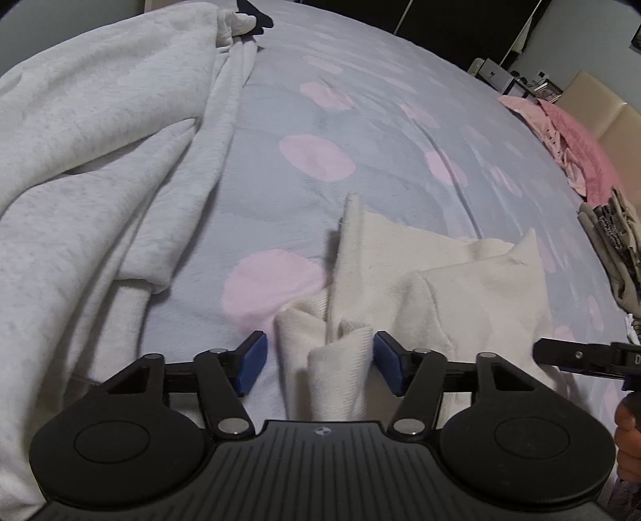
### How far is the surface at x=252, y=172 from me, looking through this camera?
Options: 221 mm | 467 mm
221 mm

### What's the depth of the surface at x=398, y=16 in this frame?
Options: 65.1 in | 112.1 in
65.1 in

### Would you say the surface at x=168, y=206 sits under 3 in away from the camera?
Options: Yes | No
No

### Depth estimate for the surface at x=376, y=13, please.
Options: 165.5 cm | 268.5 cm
165.5 cm

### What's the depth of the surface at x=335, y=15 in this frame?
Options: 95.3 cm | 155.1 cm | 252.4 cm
95.3 cm

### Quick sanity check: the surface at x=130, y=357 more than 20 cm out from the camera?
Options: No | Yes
No

